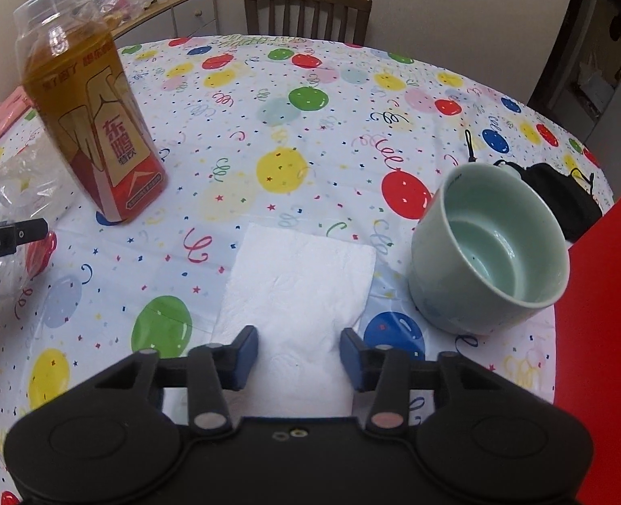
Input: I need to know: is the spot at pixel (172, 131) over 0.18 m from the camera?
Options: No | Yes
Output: Yes
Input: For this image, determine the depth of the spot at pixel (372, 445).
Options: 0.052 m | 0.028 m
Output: 0.052 m
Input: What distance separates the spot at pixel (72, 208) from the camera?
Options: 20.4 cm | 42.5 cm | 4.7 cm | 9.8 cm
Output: 20.4 cm
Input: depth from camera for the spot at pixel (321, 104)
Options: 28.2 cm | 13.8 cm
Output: 28.2 cm
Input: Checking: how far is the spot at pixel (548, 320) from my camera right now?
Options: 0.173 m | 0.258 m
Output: 0.173 m
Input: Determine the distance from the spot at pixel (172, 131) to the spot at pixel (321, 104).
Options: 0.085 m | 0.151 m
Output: 0.151 m
